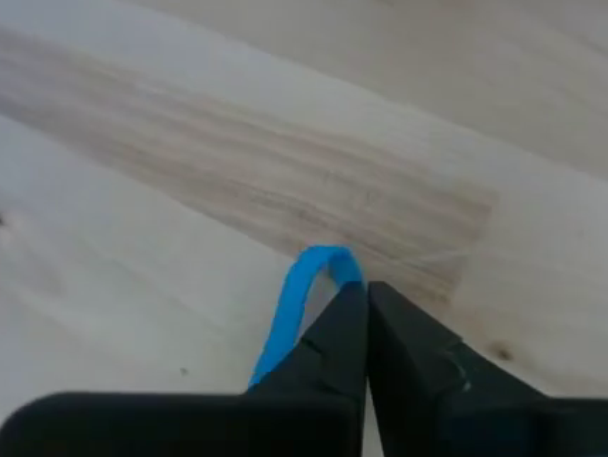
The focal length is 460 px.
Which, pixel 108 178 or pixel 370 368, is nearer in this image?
pixel 370 368

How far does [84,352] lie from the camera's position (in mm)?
130

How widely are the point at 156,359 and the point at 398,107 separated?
0.299ft

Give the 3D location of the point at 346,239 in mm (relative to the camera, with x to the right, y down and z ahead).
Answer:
(11, 3, 114)

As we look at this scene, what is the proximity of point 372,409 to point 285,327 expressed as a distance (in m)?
0.028

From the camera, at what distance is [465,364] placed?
0.066 meters

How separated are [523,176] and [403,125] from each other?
0.031 m

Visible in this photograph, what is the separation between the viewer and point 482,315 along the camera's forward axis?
0.104 metres

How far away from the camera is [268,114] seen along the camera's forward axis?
12.2cm

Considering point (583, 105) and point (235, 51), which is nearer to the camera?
point (583, 105)

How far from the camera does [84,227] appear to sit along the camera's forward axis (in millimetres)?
133

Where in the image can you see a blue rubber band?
[315,283]

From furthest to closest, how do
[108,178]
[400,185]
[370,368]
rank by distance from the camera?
[108,178] → [400,185] → [370,368]

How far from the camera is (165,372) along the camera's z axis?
12.3 cm

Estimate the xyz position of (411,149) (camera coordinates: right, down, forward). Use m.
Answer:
(0.027, -0.019, 0.112)

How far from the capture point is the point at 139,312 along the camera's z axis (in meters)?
0.126

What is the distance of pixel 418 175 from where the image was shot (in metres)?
0.111

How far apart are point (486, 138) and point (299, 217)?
4.9 cm
